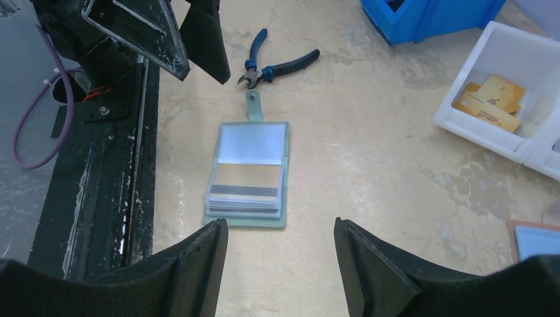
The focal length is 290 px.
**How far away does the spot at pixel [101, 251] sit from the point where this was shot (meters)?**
About 0.35 meters

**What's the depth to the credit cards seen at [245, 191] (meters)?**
About 0.36 meters

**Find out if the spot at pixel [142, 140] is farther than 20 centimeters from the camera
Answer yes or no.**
Yes

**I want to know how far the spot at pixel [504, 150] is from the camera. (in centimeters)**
About 36 centimeters

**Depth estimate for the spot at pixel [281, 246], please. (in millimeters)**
About 347 millimeters

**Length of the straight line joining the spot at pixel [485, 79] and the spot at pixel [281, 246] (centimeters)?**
About 42 centimeters

